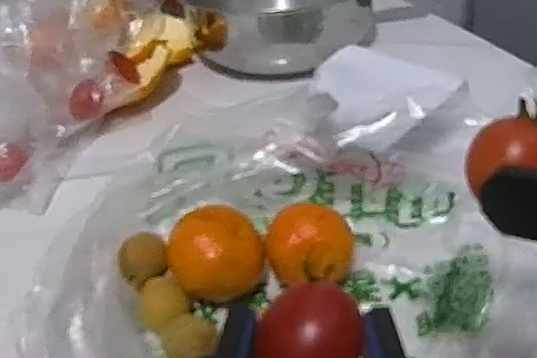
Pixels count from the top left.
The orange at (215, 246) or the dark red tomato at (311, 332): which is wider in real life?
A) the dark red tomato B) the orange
B

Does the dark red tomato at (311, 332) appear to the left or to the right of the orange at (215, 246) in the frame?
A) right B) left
A

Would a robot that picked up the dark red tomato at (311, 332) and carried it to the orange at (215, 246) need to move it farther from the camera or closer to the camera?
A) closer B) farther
B

